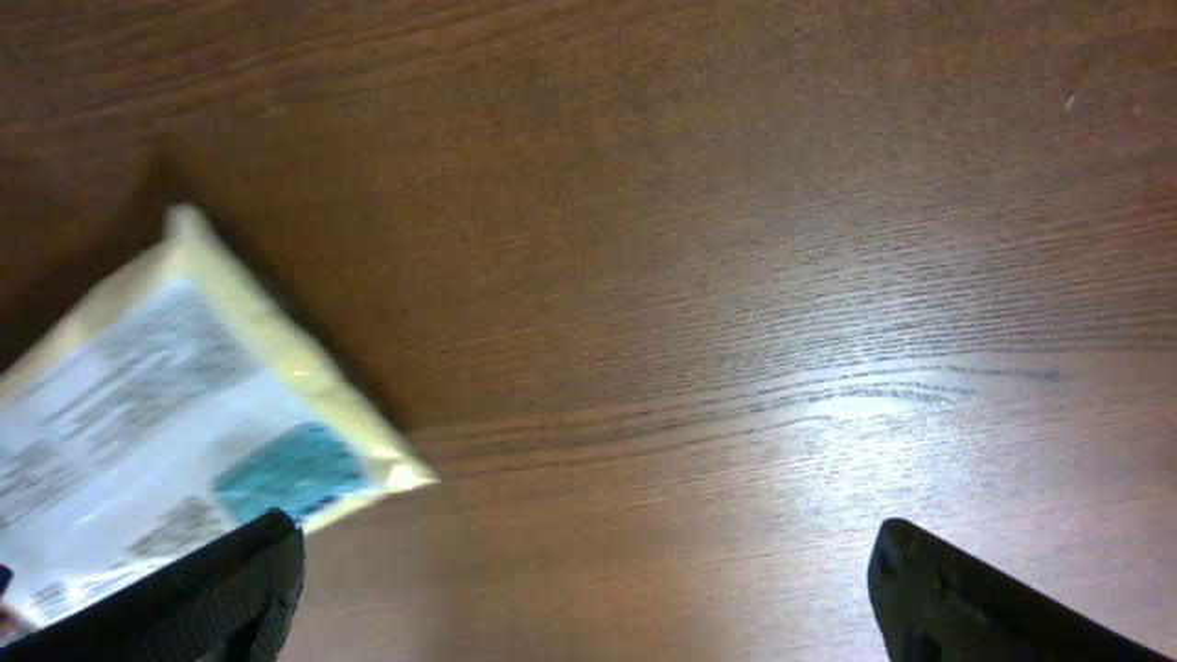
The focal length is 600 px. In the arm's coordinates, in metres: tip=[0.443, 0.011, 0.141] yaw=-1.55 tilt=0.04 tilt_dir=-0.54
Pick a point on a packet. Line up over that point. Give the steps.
Packet: at (190, 422)
Going straight down, the gripper lands at: (577, 273)
Offset right in the picture ≈ -0.147 m
Offset up in the picture ≈ -0.051 m
Picture right, in the arm's axes = (cos(yaw), sin(yaw)) = (cos(-1.55), sin(-1.55)) = (0.021, -1.000)
Picture up, in the arm's axes = (-sin(yaw), cos(yaw)) = (1.000, 0.021)
Move = offset right × picture right + offset up × picture up = -0.147 × (0.021, -1.000) + (-0.051) × (1.000, 0.021) = (-0.054, 0.146) m
New position = tip + move = (0.443, 0.011) + (-0.054, 0.146) = (0.389, 0.157) m
Distance to move = √((-0.054)² + 0.146²) = 0.156 m
Lined up before the move (within 0.02 m)? 0.156 ≥ 0.02, so no
